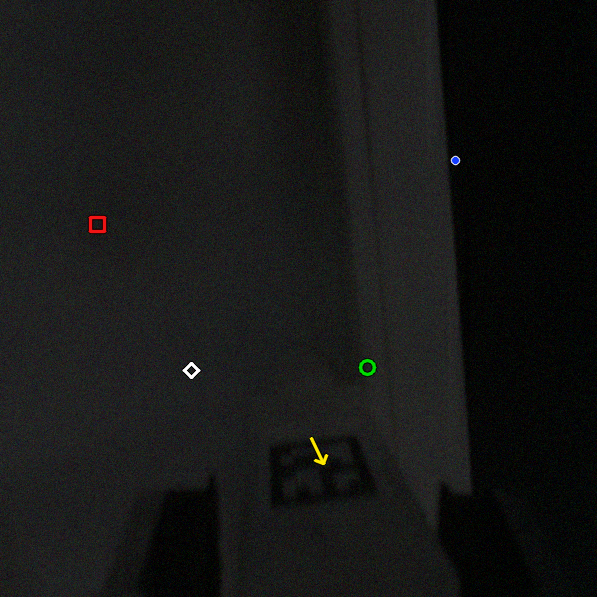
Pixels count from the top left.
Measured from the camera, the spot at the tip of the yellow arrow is 0.091 metres away.
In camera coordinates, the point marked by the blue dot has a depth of 0.145 metres.
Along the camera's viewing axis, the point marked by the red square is 0.136 metres out.
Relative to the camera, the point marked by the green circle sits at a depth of 0.122 metres.
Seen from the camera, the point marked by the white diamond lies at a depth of 0.142 metres.
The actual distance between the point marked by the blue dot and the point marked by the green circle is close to 0.054 metres.
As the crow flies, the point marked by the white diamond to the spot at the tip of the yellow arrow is 0.066 metres.
